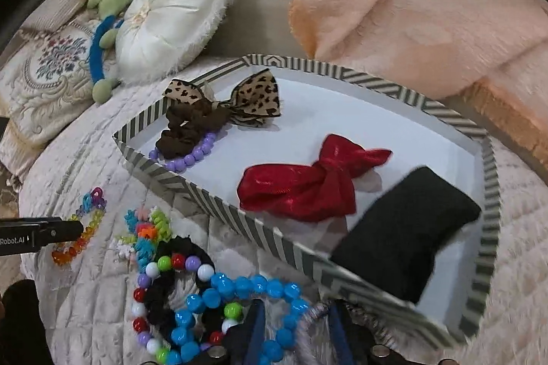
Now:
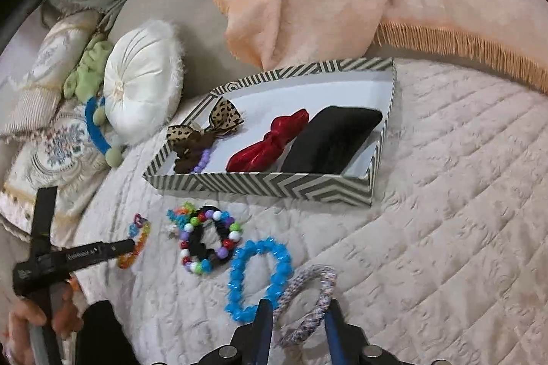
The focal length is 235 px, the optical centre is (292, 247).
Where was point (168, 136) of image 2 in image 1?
[168, 92]
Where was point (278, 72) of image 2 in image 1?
[344, 71]
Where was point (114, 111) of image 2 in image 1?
[125, 37]
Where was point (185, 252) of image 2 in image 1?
[140, 309]
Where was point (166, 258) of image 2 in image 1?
[110, 288]
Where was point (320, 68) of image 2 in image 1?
[399, 94]
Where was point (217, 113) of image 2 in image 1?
[249, 88]
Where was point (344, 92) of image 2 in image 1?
[419, 140]
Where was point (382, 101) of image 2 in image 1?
[463, 178]
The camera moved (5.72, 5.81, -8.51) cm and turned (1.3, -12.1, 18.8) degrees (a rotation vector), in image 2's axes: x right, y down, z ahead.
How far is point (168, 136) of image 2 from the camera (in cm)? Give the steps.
Same point in image 1: (168, 92)
Lens distortion: too large to triangulate
Estimated depth ≈ 31.2 cm
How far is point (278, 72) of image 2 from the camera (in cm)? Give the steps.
Same point in image 1: (344, 71)
Lens distortion: too large to triangulate
Estimated depth ≈ 29.5 cm
